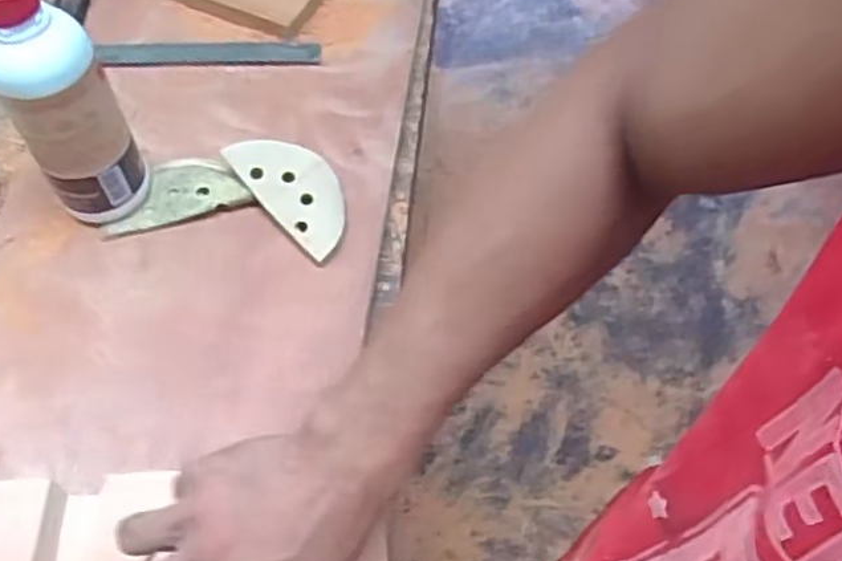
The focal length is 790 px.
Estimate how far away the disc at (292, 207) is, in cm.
61.7
